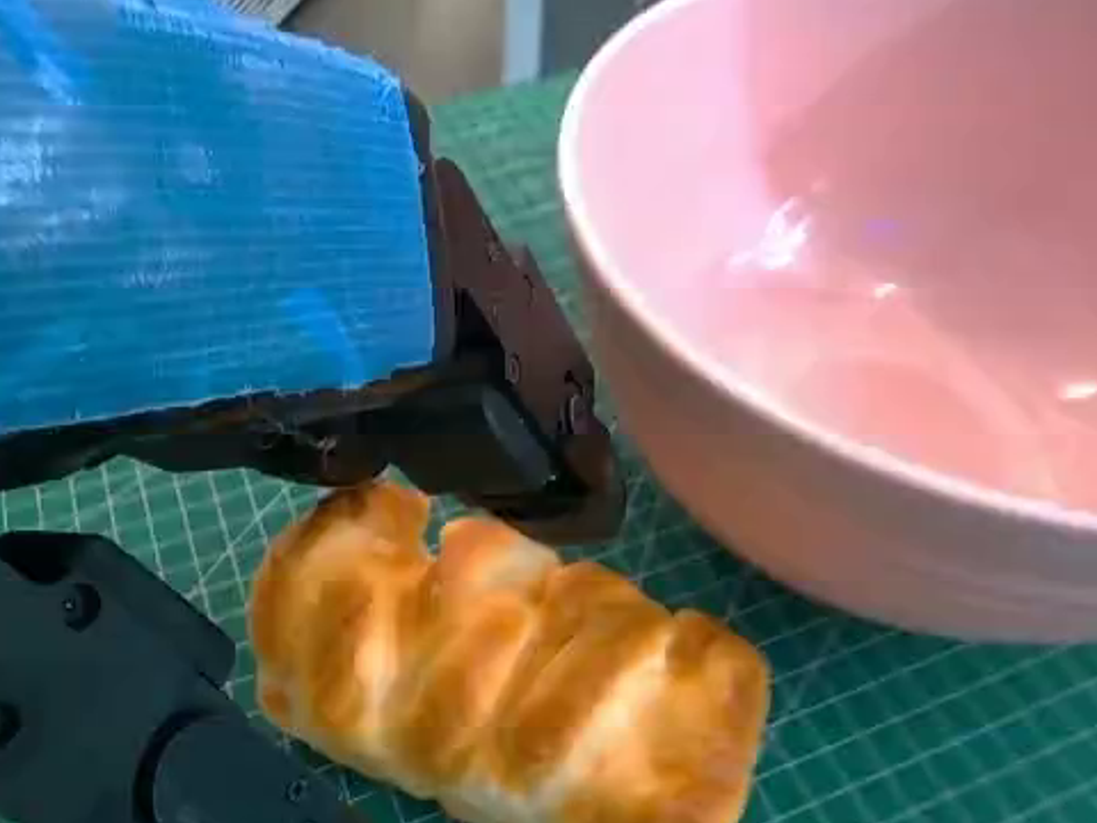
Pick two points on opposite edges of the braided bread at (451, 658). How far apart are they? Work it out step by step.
Actual span ≈ 10.9 cm
Edge pixels: (256, 574), (751, 789)
Span in the image = √((751 - 256)² + (789 - 574)²) = 540 px
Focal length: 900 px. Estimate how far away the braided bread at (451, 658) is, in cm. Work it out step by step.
Distance from the camera = focal length × actual span / span in the image = 900 × 10.9 / 540 = 18.2 cm
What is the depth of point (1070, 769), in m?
0.201
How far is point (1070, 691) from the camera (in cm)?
21.2
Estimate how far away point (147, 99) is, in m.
0.063
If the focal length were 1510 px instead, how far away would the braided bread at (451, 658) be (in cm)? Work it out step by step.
Distance from the camera = focal length × actual span / span in the image = 1510 × 10.9 / 540 = 30.5 cm
